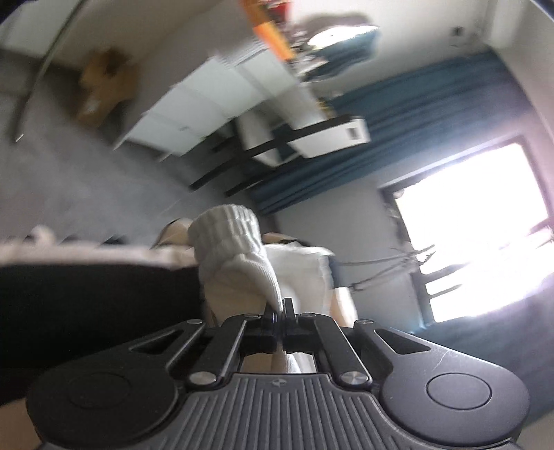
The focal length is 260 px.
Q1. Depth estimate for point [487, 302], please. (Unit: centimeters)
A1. Estimated at 149.5 centimeters.

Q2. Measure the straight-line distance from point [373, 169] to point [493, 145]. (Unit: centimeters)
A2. Somewhere around 112.9 centimeters.

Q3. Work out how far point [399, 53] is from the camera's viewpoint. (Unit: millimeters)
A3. 1390 millimeters.

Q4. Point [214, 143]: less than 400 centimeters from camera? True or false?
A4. true

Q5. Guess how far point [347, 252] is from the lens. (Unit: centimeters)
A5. 187.7 centimeters, roughly.

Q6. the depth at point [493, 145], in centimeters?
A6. It's about 147.4 centimeters away.

